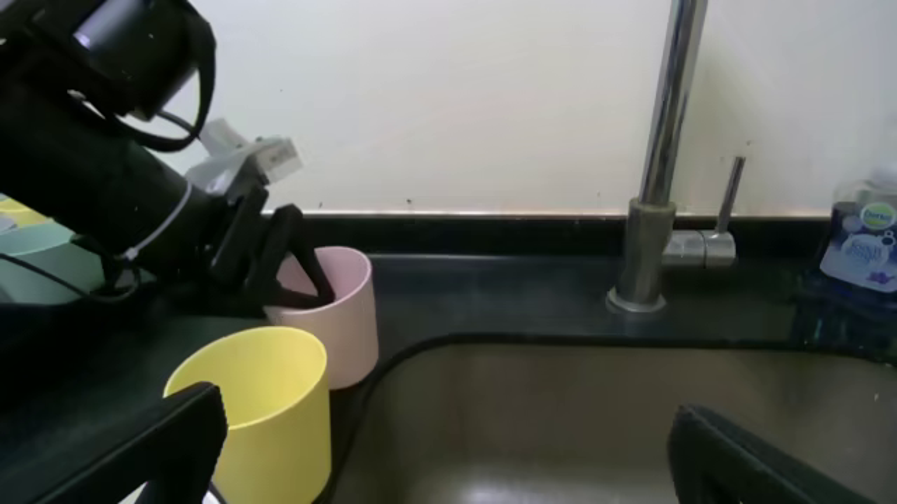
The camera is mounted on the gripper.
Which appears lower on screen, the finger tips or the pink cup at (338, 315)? the finger tips
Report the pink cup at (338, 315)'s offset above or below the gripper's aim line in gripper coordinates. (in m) down 0.101 m
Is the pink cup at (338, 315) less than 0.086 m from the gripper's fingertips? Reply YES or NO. NO
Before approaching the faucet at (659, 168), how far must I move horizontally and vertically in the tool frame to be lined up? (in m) right 0.163 m and down 0.037 m
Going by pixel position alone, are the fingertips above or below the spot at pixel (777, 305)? below
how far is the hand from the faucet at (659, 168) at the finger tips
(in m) roughly 0.328 m
